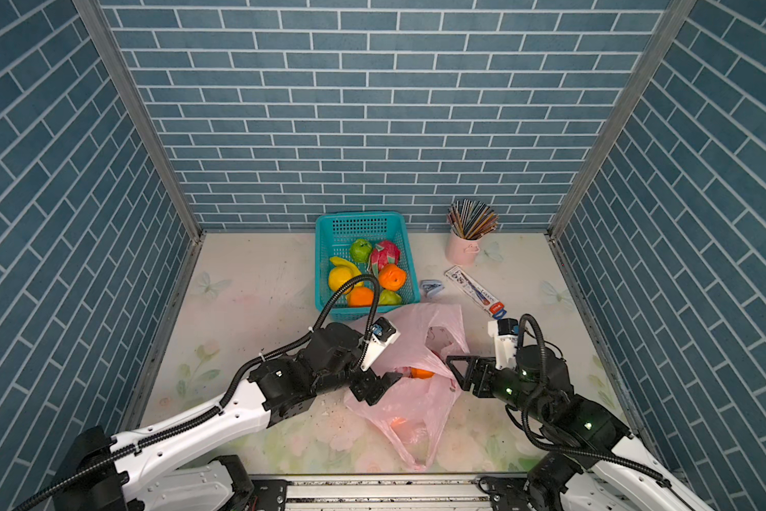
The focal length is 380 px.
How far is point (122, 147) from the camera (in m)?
0.90
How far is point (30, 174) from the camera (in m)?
0.64
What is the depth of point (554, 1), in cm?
77.3
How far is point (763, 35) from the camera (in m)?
0.62
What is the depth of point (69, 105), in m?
0.74
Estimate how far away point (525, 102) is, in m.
0.95
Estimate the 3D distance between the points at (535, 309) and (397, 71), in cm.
73.4
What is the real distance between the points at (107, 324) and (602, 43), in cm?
126.6
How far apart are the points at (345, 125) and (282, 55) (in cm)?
21.9
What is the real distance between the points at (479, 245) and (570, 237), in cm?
35.7
